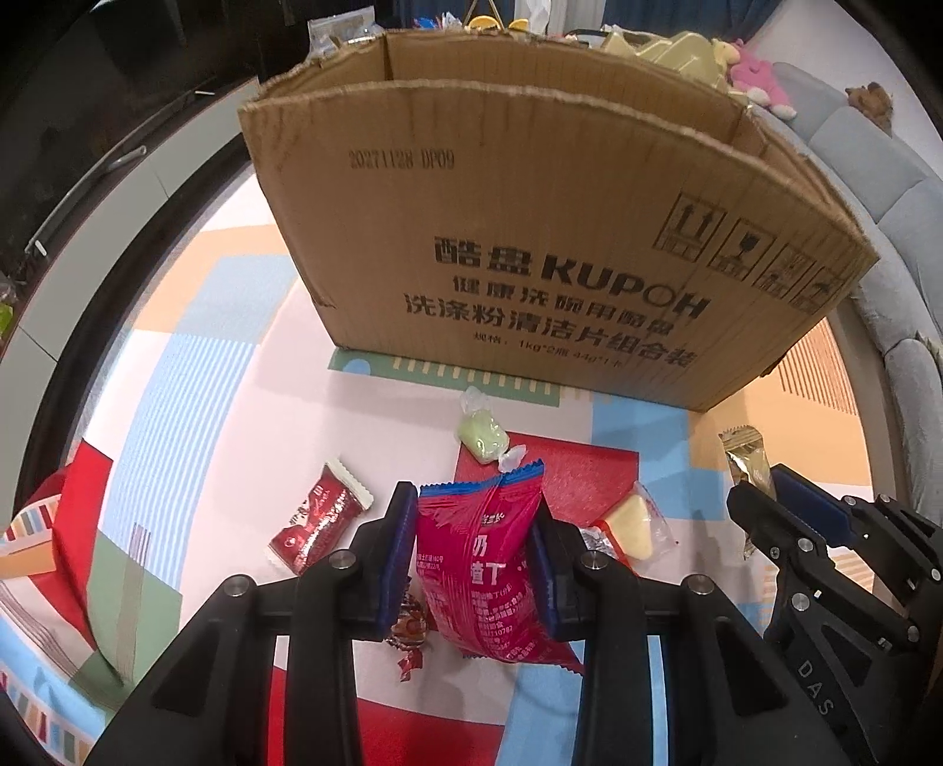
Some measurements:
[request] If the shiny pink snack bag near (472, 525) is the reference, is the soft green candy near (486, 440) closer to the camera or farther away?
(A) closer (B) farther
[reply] (B)
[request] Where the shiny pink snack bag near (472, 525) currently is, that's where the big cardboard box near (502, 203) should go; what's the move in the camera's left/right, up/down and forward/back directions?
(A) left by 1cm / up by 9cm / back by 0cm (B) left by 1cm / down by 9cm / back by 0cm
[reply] (B)
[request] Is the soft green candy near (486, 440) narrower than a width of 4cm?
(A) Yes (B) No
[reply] (A)
